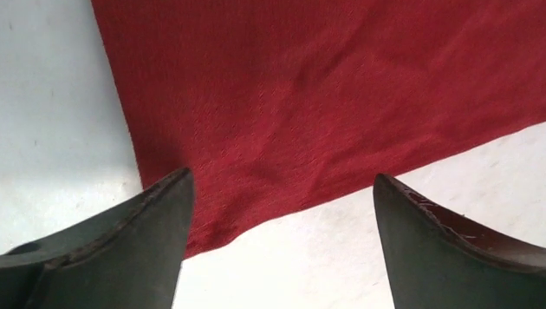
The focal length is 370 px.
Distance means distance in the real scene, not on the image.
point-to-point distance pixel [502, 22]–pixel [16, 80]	228 mm
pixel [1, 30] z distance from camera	113 mm
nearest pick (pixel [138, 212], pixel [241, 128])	Pixel [138, 212]
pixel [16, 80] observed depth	121 mm
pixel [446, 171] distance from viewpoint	246 mm
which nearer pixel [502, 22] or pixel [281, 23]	Pixel [281, 23]
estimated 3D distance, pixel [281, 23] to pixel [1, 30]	93 mm
